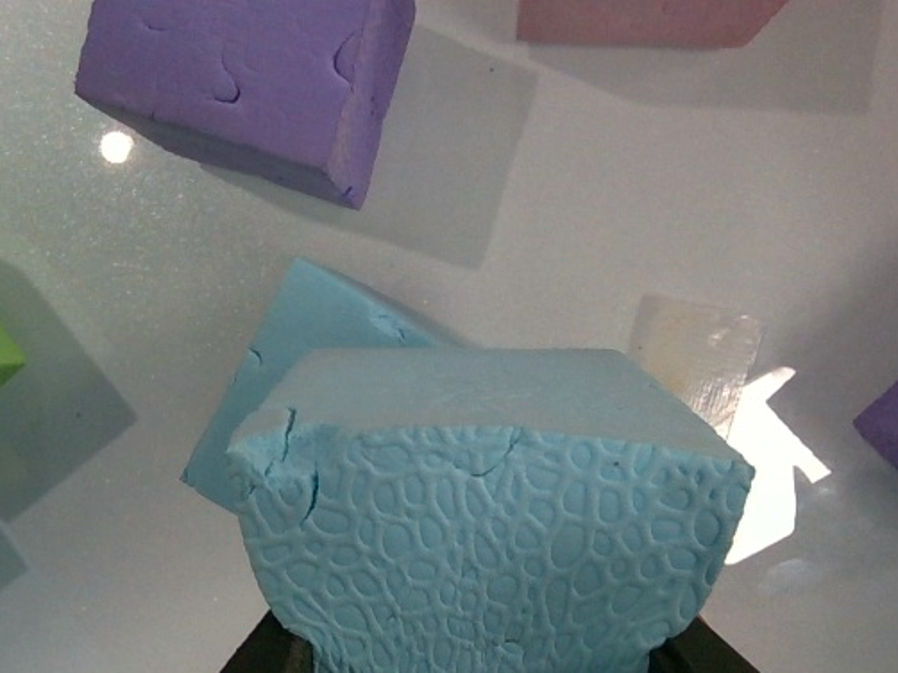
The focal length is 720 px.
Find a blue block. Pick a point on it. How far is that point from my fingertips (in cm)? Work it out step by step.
Where the fingertips would meet: at (460, 590), depth ≈ 10.2 cm
Blue block: at (483, 527), depth ≈ 7.7 cm
Ahead = object depth - fingertip depth = 7.7 - 10.2 = -2.5 cm
Right of the fingertips ≈ 0.0 cm
Down from the fingertips ≈ -1.2 cm
Straight-line distance = √(ahead² + right² + down²) = √((-2.5)² + 0.0² + (-1.2)²) = 2.8 cm
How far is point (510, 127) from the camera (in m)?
0.21
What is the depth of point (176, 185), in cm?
22.1
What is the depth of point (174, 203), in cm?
22.1
